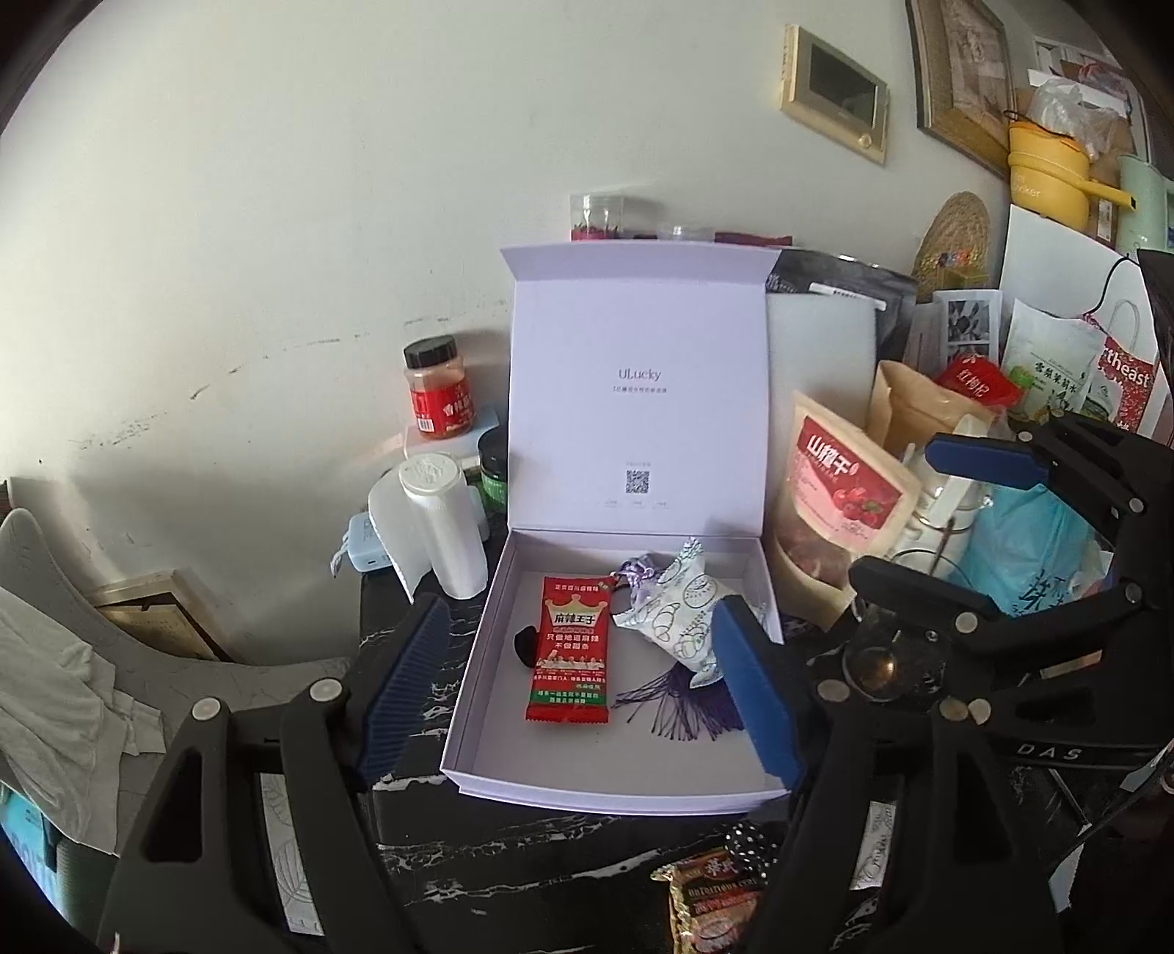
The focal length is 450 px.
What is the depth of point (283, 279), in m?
0.397
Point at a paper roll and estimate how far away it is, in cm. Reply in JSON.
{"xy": [444, 535], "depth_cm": 36.0}
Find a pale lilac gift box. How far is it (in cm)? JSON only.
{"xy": [480, 682], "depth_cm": 30.8}
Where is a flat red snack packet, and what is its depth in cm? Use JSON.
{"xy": [575, 649], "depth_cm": 33.7}
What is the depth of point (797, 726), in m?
0.065
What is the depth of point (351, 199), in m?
0.376
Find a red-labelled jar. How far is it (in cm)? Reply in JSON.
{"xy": [439, 388], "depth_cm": 47.5}
